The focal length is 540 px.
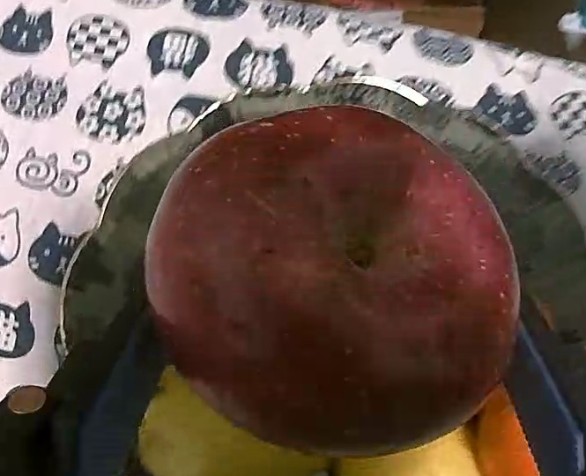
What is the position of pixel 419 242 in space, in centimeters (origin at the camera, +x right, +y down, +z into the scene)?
(2.0, 0.1, 8.7)

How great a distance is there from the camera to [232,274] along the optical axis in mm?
81

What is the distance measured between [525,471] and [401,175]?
0.439ft

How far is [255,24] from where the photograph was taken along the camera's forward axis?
0.306 metres

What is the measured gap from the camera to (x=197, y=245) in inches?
3.32

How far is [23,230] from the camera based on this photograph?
269 millimetres

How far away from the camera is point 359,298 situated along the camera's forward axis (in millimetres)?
81

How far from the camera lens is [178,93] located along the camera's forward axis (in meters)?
0.296

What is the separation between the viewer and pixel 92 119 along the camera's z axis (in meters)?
0.289

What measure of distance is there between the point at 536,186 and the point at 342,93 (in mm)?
118

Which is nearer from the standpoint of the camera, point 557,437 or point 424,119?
point 557,437

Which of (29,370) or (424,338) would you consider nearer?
(424,338)

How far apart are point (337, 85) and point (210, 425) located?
7.77 inches

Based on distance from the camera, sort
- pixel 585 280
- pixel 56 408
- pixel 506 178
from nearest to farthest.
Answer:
pixel 56 408 → pixel 585 280 → pixel 506 178

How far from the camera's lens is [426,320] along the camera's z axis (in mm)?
82

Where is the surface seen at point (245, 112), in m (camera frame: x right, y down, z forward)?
(-0.026, -0.068, 0.288)

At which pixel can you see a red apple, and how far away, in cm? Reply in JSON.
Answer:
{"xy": [330, 269], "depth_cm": 8.2}

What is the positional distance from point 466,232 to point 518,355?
2.7 centimetres
